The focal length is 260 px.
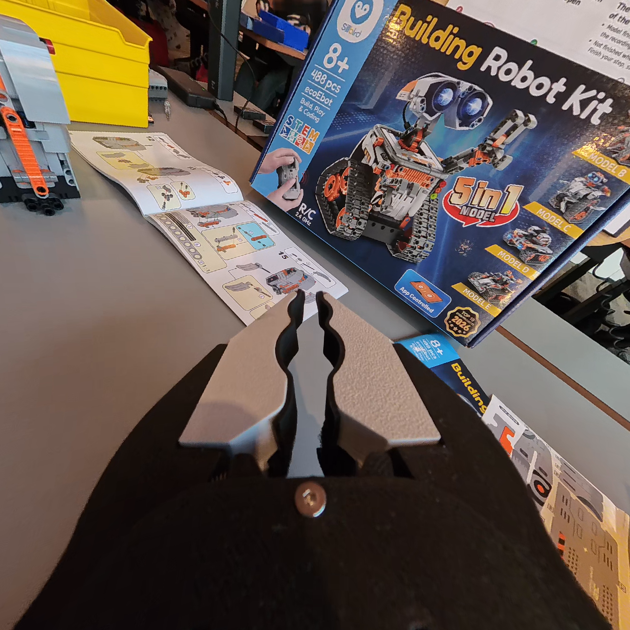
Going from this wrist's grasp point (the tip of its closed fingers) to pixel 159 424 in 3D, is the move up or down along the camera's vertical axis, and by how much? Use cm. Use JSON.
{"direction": "down", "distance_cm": 4.1}

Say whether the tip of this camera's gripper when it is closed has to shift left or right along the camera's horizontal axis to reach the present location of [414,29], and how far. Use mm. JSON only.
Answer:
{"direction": "right", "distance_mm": 91}

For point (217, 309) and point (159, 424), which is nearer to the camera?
point (159, 424)

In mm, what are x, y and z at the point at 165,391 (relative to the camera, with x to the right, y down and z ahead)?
(-96, 49, 169)

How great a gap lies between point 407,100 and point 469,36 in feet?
0.20

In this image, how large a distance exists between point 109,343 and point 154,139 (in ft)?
1.11

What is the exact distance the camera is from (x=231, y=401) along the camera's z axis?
0.07m

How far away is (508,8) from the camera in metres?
0.27

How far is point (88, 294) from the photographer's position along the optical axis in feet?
0.63

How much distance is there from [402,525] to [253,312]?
0.660 feet

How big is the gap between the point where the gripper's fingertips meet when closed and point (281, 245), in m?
0.17

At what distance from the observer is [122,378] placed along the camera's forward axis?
16.5 cm

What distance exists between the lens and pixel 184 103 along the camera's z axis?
0.50 metres

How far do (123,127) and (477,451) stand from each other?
52.0cm

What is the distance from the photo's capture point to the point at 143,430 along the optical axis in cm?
6.6

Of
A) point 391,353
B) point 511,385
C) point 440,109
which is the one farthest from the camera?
point 511,385

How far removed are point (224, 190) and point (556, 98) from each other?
0.33 m

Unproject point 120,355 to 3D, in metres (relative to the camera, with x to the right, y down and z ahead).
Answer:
(-0.127, 0.027, 0.173)

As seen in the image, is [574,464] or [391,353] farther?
[574,464]

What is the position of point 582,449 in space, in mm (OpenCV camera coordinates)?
(262, 132, 259)

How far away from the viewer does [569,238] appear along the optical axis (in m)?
0.22

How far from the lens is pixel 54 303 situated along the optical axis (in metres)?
0.18

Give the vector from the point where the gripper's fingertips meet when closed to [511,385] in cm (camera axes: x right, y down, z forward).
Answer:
(21.4, 8.9, 13.3)

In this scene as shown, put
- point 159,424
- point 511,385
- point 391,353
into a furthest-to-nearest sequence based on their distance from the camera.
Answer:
point 511,385 → point 391,353 → point 159,424

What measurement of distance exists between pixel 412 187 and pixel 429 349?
0.16 meters

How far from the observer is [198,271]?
0.782ft

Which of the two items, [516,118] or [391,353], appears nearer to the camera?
[391,353]
